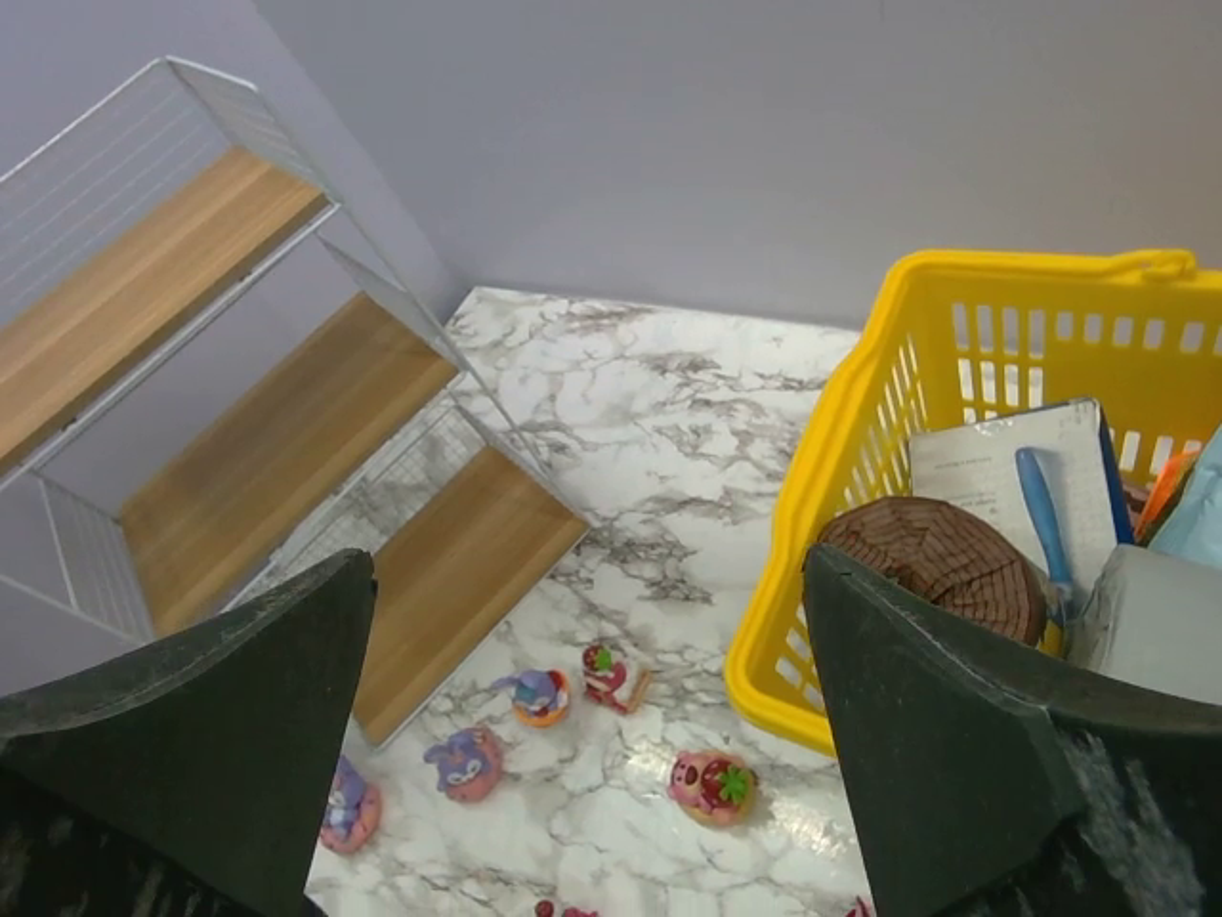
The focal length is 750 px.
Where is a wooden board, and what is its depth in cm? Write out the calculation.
Location: (252, 476)
Edges: (142, 583), (403, 329)
Apparent span = sqrt((403 - 142)^2 + (583 - 329)^2) = 364 px
True span ≈ 28.5 cm
Depth = focal length * true span / apparent span = 750 * 28.5 / 364 = 58.7 cm
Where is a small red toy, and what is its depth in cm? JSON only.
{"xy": [617, 682], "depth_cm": 61.6}
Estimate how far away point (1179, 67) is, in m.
0.457
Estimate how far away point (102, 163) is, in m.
0.549
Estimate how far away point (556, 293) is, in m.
1.010
